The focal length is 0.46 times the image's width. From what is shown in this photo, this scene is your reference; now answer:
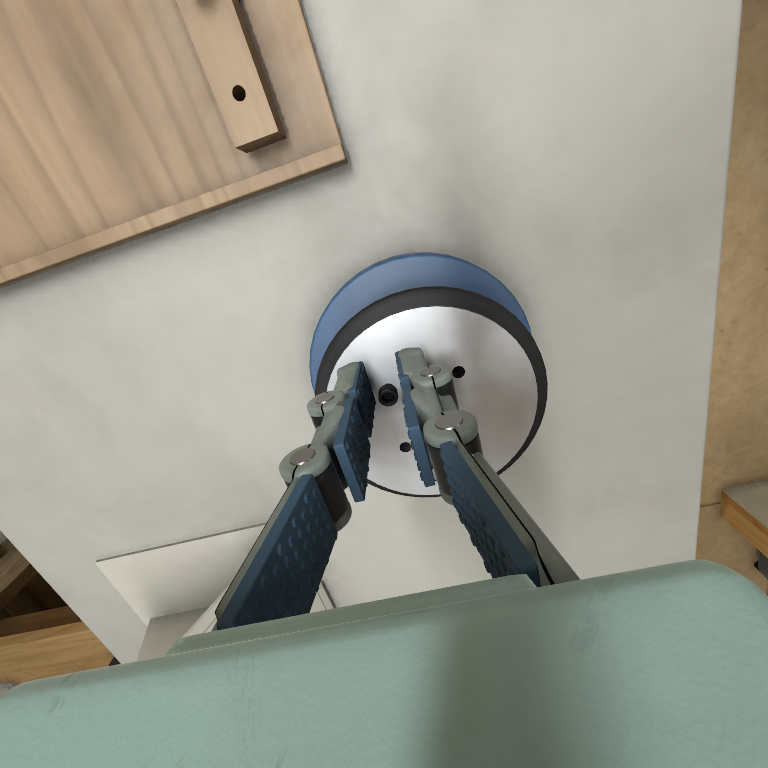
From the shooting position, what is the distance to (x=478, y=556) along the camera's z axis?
345mm

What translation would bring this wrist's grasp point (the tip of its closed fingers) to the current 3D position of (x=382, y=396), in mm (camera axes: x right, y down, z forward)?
(-1, 1, 16)

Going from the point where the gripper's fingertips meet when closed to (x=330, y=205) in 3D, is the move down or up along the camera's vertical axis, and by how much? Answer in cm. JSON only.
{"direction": "up", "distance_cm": 11.3}

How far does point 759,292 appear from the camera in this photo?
109.4 centimetres

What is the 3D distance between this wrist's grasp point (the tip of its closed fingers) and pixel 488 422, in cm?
6.7

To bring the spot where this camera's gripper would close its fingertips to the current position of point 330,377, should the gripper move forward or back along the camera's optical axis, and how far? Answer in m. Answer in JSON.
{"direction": "forward", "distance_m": 0.022}

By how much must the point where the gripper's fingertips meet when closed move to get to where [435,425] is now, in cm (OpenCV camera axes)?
(1.5, 0.7, -6.0)

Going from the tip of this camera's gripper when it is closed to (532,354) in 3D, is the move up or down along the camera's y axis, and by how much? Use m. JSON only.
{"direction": "up", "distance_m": 0.020}

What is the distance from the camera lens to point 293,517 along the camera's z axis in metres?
0.10

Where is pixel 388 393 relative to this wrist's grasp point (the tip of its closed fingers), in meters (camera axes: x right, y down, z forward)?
(0.002, 0.000, 0.019)

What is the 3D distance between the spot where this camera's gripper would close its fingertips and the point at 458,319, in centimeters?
5.1

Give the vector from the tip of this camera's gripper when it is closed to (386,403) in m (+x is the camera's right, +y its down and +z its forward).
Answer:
(0.001, 0.005, 0.018)

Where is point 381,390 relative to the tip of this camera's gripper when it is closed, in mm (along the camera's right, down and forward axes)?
(-2, -2, 16)

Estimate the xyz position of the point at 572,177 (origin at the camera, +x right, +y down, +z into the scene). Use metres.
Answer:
(0.111, -0.121, 0.221)

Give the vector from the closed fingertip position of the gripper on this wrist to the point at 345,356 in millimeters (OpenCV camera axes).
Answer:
(-20, -19, 18)

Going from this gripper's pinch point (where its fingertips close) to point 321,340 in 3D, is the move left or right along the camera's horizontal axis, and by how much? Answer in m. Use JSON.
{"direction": "left", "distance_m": 0.041}

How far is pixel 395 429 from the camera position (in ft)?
0.67
